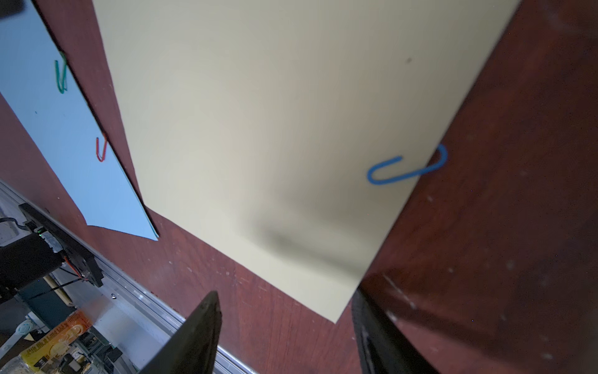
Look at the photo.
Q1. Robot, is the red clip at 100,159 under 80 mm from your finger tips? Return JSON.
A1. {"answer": false}

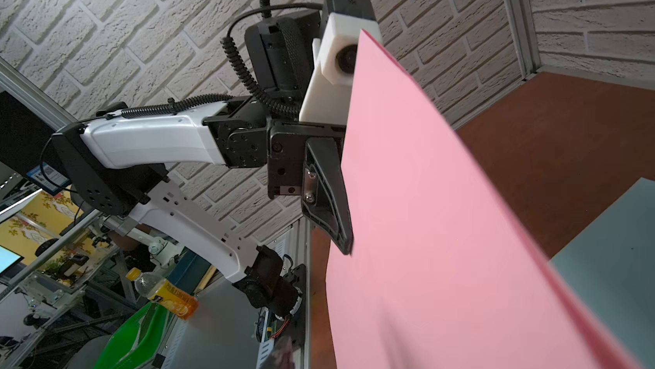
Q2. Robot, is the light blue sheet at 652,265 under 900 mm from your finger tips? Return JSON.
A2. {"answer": true}

